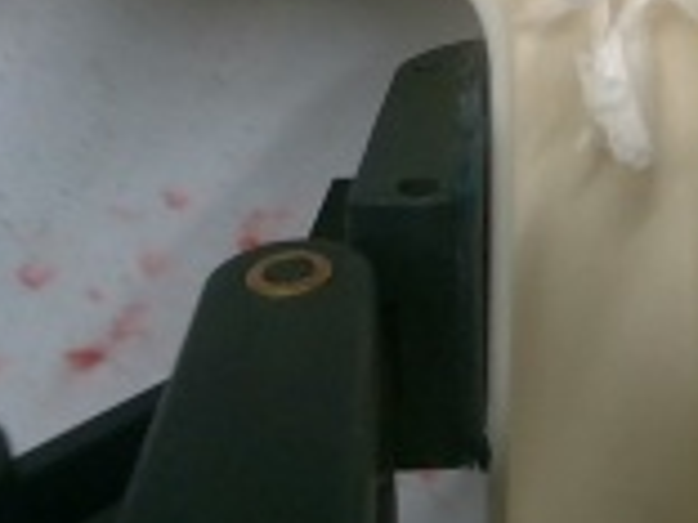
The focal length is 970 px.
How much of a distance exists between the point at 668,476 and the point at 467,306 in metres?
0.032

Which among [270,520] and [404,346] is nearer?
[270,520]

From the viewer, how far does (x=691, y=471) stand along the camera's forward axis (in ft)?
0.293

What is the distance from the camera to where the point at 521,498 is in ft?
0.298

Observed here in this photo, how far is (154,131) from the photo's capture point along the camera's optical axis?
0.390 feet

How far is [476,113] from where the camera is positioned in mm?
82

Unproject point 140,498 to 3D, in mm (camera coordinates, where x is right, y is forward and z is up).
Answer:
(-10, 55, -12)

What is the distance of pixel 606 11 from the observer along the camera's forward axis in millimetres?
88

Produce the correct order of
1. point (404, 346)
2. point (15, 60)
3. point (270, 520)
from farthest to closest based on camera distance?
point (15, 60) > point (404, 346) > point (270, 520)

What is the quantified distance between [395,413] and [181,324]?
0.172 feet

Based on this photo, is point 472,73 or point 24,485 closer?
point 24,485

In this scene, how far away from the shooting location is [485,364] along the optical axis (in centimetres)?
7.9

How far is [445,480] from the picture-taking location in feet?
0.372

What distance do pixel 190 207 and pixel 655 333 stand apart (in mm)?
57

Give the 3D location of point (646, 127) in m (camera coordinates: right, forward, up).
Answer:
(0.028, 0.087, 0.013)

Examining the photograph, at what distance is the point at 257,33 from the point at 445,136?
45mm

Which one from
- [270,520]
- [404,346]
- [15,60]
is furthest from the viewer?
[15,60]

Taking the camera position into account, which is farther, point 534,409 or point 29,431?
point 29,431

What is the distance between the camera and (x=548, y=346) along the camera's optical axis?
0.091 metres

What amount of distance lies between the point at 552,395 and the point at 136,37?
0.064m

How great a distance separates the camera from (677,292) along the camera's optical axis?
89 millimetres

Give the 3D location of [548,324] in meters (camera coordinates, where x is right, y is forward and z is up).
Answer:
(0.019, 0.091, -0.006)
